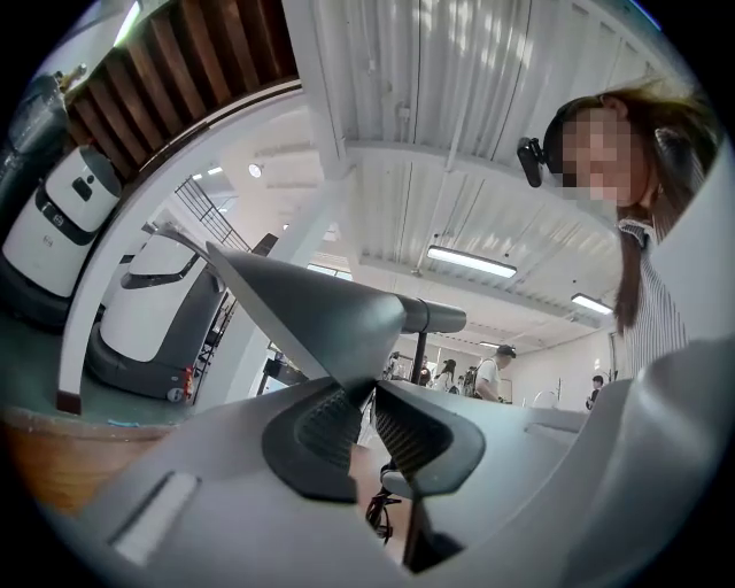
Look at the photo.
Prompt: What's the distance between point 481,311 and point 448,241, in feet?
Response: As the crow flies, point 481,311 to point 448,241 is 7.4 ft.

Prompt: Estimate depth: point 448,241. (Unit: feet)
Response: The image puts point 448,241 at a depth of 7.5 ft.

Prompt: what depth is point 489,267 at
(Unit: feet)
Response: Point 489,267 is at a depth of 6.3 ft.

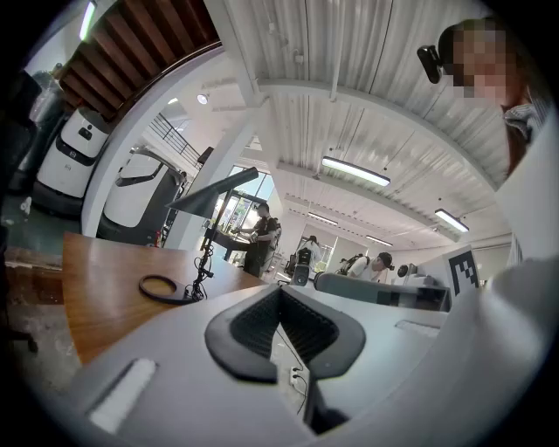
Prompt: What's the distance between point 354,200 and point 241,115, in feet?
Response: As the crow flies, point 354,200 to point 241,115 is 10.8 ft.

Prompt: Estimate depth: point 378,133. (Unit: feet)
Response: The image puts point 378,133 at a depth of 4.7 ft.

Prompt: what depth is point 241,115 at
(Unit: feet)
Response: Point 241,115 is at a depth of 5.0 ft.

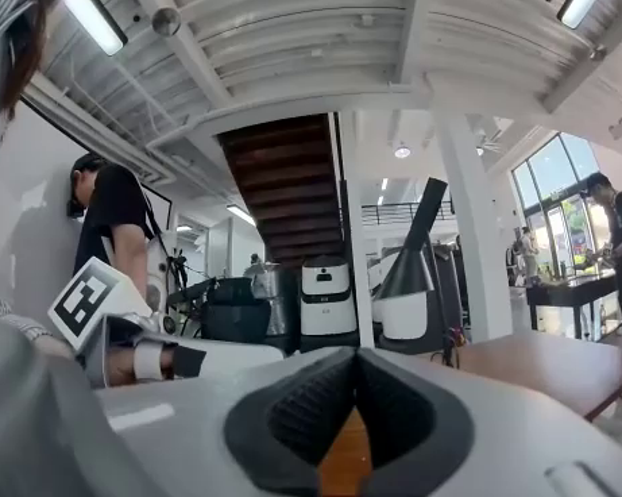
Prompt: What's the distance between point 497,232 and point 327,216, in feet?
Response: As the crow flies, point 497,232 to point 327,216 is 7.1 ft.

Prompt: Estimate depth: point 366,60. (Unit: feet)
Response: The image puts point 366,60 at a depth of 4.6 ft.

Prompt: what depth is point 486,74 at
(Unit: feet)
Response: Point 486,74 is at a depth of 3.9 ft.

